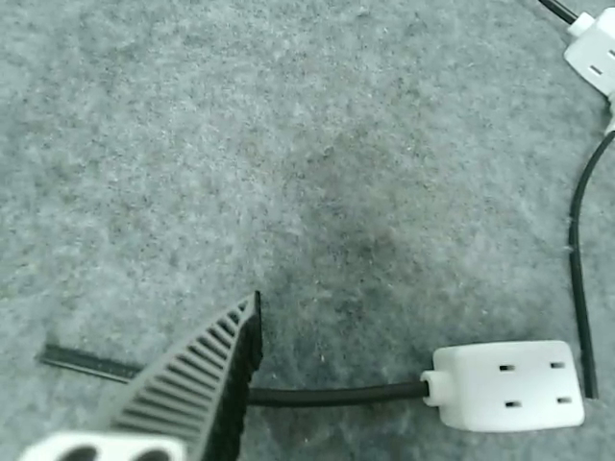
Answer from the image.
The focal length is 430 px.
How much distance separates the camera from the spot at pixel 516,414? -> Maybe 14.7 cm.
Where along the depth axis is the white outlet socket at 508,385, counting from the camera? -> Close to 15.0 cm.
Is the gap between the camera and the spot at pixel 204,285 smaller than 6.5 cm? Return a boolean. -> false
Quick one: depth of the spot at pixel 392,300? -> About 17.0 cm from the camera.
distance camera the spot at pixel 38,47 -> The depth is 16.6 cm.
